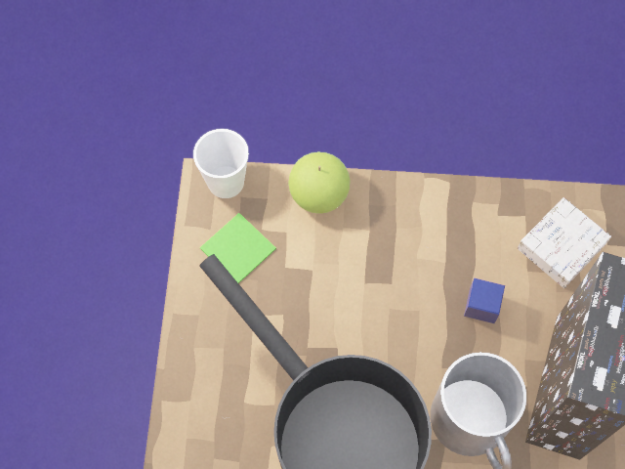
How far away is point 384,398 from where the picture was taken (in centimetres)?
122.5

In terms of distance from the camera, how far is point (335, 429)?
1210 millimetres

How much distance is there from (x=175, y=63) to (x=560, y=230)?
1.34 m

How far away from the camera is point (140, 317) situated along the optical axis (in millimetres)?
2171

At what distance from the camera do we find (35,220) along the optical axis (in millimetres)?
2255

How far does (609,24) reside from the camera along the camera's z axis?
8.033 ft

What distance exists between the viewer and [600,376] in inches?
39.91

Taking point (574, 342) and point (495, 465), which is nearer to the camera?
point (574, 342)

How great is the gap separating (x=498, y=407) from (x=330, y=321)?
224 mm

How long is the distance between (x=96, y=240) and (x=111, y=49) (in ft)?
1.58

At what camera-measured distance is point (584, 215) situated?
1290 millimetres

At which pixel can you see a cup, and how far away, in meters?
(222, 161), 1.331 meters

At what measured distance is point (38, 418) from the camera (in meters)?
2.09

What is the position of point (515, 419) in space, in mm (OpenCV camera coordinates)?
(220, 201, 1125)

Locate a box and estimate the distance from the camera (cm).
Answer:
[585, 366], 101.8 cm

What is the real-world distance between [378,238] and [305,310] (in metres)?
0.13

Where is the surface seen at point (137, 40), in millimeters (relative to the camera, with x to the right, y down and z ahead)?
(-411, -454, 2432)

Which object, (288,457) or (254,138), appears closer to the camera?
(288,457)

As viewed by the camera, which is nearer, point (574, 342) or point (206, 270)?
point (574, 342)
